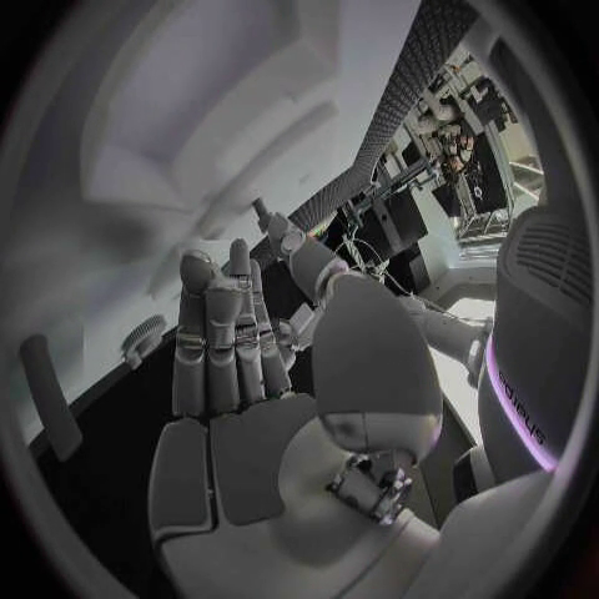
As for the spot at pixel (191, 236) and the spot at pixel (391, 240), the farther away is the spot at pixel (391, 240).
The range from the camera to the spot at pixel (159, 327) is 6 inches.
Between the spot at pixel (176, 190) and the spot at pixel (370, 227), the lens is nearest to the spot at pixel (176, 190).
distance from the spot at pixel (275, 125) to the spot at pixel (391, 240) is roughly 45 inches
